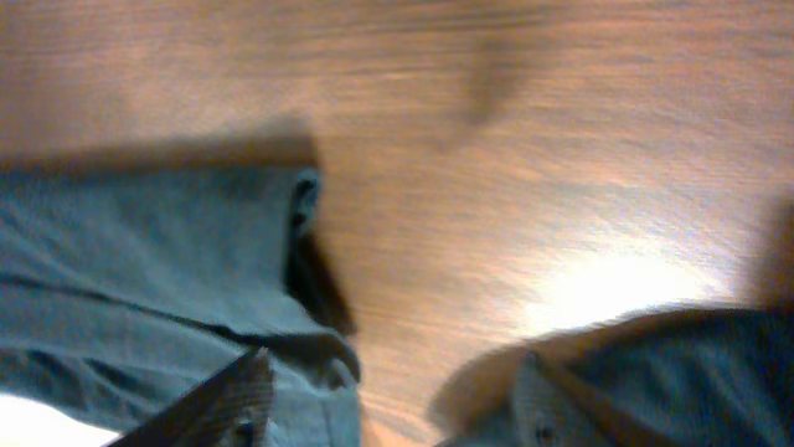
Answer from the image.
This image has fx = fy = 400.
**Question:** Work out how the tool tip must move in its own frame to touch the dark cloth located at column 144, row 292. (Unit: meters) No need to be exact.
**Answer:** You'd move 0.12 meters left, 0.04 meters down and 0.09 meters forward.

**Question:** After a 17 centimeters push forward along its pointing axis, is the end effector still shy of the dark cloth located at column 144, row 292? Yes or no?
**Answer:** No.

